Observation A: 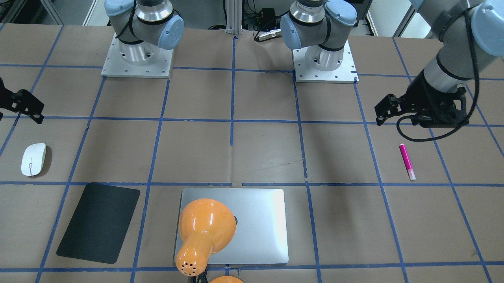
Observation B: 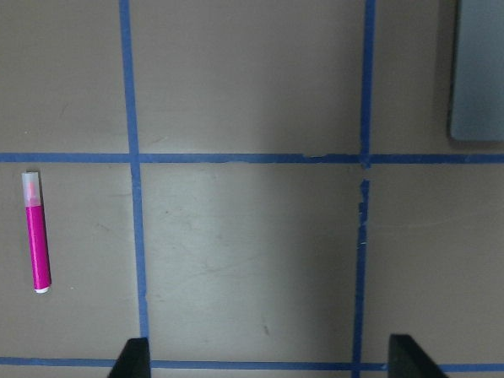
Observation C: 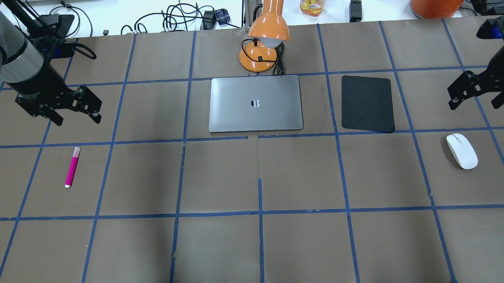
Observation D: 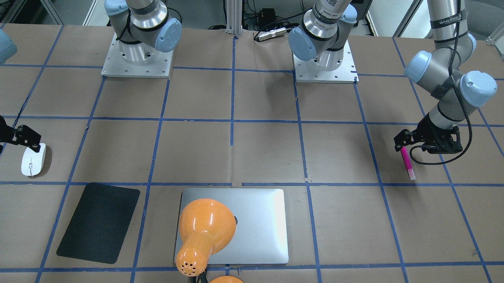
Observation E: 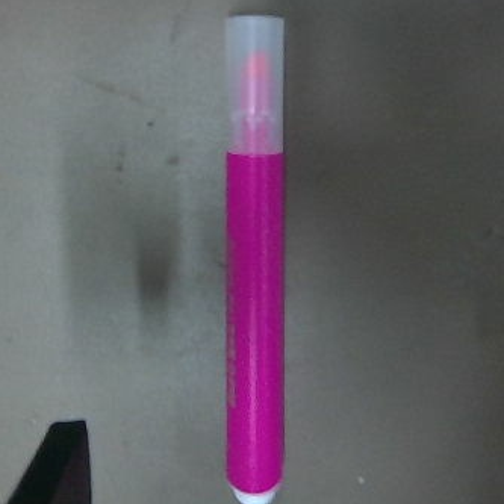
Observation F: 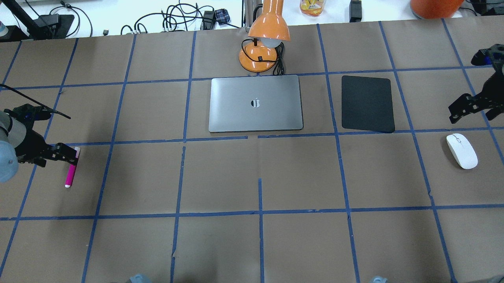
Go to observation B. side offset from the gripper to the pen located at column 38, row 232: Left: 228 millimeters
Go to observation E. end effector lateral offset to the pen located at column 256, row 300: Left: 10 millimeters
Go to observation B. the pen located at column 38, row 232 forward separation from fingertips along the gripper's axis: 261 millimeters
